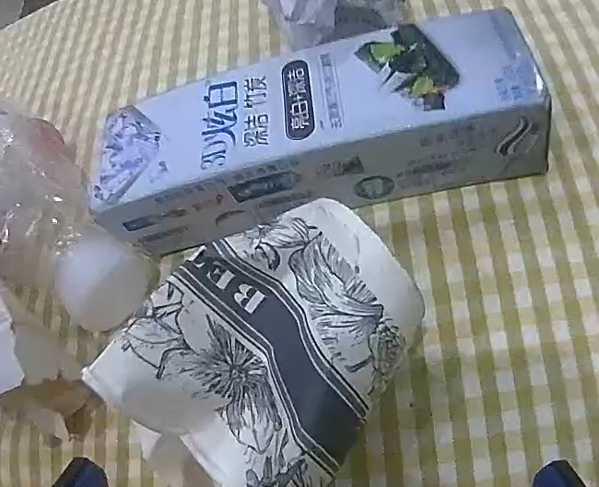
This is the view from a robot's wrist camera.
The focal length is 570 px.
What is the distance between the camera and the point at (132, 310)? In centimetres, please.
~19.3 centimetres
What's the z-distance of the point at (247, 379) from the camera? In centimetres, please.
~13.4 centimetres
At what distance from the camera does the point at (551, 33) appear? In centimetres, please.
~20.3 centimetres
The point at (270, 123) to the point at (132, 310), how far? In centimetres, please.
~8.1 centimetres
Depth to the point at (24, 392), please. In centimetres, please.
~16.0 centimetres
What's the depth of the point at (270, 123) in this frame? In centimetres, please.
~17.0 centimetres
